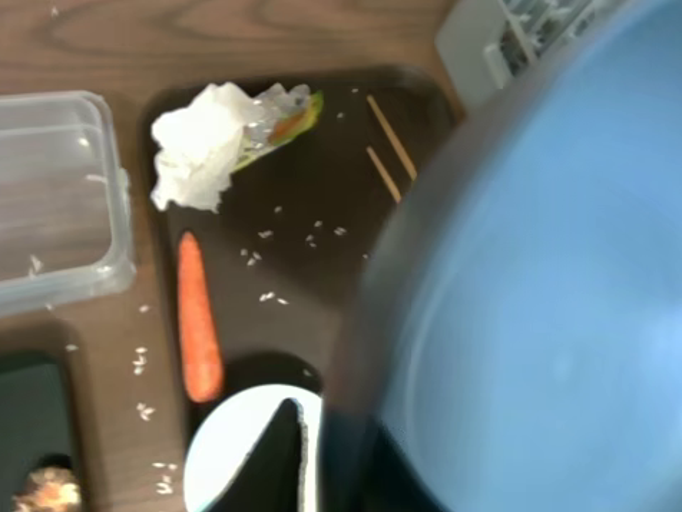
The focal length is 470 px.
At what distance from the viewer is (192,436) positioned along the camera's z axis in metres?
0.356

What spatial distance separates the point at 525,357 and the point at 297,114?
0.306m

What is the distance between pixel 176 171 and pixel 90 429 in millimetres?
211

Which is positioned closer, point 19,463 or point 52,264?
point 19,463

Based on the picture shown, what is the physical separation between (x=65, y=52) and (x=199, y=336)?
11.78 inches

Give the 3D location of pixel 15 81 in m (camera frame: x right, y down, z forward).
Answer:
(-0.293, -0.157, 0.402)

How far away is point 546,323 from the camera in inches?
5.84

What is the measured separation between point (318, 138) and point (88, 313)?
0.834ft

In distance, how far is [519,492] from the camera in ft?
0.513

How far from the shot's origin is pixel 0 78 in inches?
15.75

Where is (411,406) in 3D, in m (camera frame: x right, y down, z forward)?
(0.019, 0.041, 0.127)

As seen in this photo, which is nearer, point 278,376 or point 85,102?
point 85,102

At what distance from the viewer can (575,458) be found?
164mm

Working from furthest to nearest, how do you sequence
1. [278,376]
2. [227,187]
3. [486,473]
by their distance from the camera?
[227,187] > [278,376] > [486,473]

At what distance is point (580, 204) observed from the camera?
0.451ft

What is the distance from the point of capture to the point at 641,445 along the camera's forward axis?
0.172 meters

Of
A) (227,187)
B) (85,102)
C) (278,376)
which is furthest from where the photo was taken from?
(227,187)

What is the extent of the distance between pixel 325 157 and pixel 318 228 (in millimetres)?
72

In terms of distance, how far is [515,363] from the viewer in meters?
0.146

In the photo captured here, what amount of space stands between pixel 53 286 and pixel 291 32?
340 mm

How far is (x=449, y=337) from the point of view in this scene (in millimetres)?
129

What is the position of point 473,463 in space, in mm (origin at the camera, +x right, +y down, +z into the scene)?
(41, 64, 144)

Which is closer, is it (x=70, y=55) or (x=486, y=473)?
(x=486, y=473)
